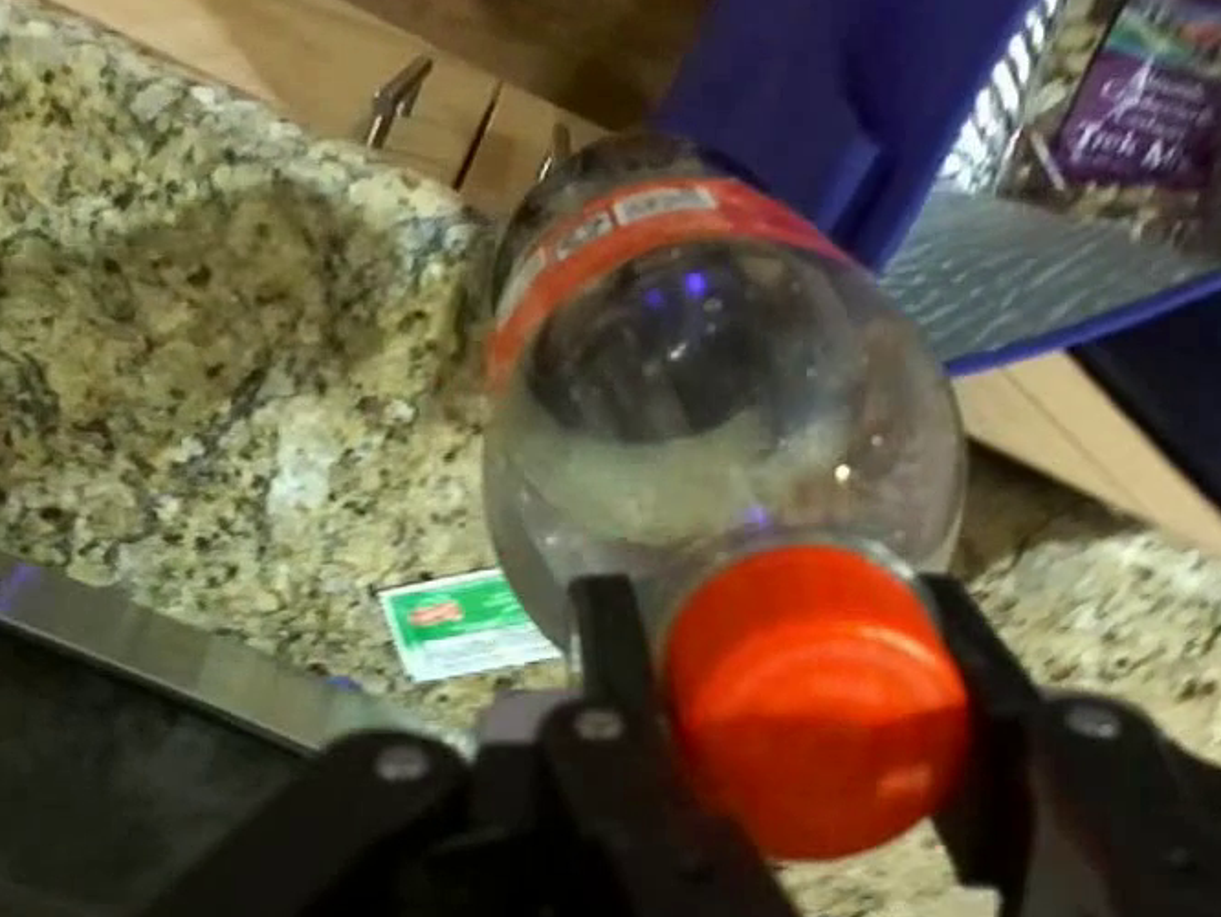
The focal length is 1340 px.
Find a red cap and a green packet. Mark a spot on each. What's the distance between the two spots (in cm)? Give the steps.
Red cap: at (813, 681), depth ≈ 13.5 cm
Green packet: at (455, 617), depth ≈ 54.5 cm
Offset in the image plane ≈ 6.2 cm
Depth offset = 54.5 - 13.5 = 41.0 cm
Straight-line distance = sqrt(offset in the image plane^2 + depth offset^2) = sqrt(6.2^2 + 41.0^2) = 41.5 cm
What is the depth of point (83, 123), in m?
0.471
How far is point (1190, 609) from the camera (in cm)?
54.0
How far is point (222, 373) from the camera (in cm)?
50.7
